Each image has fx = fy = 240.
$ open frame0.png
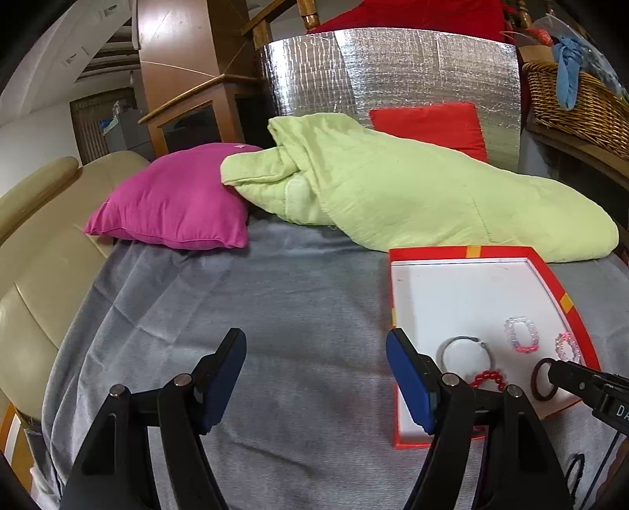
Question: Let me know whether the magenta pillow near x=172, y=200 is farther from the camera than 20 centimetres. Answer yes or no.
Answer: Yes

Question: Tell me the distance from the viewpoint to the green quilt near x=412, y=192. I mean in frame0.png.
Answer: About 32.6 centimetres.

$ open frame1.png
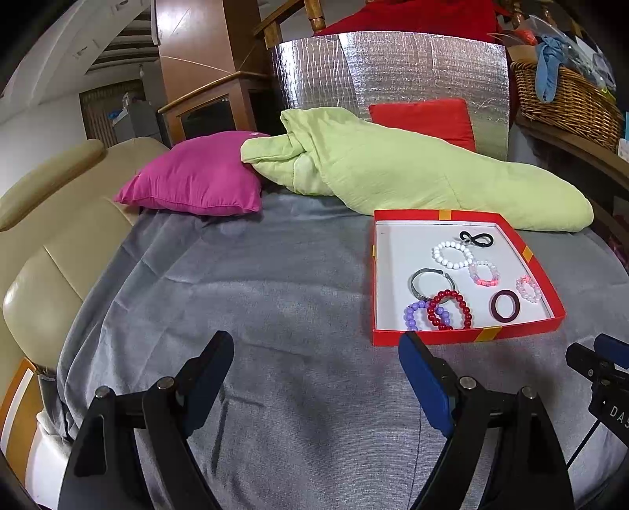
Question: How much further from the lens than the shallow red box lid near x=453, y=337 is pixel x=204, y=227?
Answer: 34.5 centimetres behind.

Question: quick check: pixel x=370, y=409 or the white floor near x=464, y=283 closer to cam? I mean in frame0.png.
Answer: Pixel x=370, y=409, it seems.

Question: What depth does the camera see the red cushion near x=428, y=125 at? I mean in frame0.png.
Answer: I'd estimate 65.7 centimetres.

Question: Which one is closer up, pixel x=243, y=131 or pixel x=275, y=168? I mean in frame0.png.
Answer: Pixel x=275, y=168 is in front.

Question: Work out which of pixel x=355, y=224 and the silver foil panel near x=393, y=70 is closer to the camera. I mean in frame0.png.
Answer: Going with pixel x=355, y=224.

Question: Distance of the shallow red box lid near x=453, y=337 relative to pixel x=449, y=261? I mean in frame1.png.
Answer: 14.2 centimetres

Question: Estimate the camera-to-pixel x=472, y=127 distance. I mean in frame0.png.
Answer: Roughly 60.5 centimetres.

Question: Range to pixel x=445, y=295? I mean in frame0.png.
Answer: The camera is 28.5 centimetres from pixel x=445, y=295.

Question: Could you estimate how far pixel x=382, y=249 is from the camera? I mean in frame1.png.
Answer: Somewhere near 38.2 centimetres.

